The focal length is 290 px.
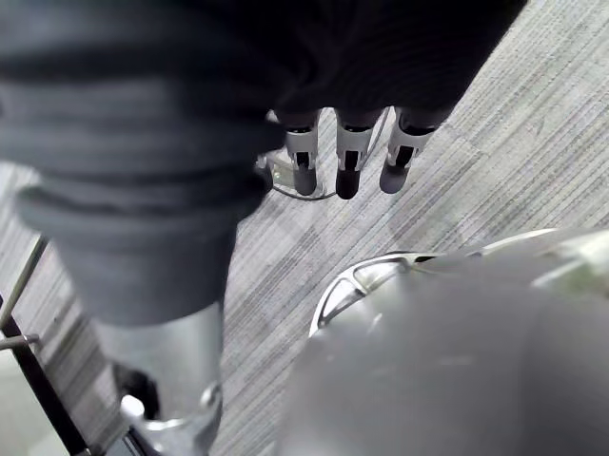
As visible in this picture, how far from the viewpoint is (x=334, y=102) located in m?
0.083

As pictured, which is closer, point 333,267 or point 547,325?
point 547,325

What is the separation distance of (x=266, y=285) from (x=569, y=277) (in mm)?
574

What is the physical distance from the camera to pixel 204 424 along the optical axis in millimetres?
93

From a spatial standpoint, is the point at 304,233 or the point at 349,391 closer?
the point at 349,391

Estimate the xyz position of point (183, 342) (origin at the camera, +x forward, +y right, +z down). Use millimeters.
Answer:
(73, -29, 26)

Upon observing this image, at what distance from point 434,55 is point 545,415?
0.115 m

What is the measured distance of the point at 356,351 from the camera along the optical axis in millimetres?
144

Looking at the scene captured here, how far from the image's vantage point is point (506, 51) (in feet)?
1.635

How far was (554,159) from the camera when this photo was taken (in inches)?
19.01

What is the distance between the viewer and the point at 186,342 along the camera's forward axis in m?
0.074

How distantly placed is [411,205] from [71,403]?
1.084 m

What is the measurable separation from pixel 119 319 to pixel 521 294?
153 millimetres

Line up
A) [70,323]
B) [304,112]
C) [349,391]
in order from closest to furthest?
1. [304,112]
2. [349,391]
3. [70,323]

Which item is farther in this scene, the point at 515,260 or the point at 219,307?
the point at 515,260

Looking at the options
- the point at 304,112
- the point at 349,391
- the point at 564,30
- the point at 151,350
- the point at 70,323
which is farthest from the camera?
the point at 70,323

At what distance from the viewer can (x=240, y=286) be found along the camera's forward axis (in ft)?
2.246

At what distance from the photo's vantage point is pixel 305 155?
152 millimetres

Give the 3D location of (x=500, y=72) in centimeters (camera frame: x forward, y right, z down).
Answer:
(50.2, 35.9, -29.4)

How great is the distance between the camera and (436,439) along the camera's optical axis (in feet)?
0.329

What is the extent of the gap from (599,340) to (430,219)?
47.4cm

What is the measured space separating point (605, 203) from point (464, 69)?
1.965ft

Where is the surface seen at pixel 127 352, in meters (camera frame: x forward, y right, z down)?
(0.071, -0.042, 0.028)
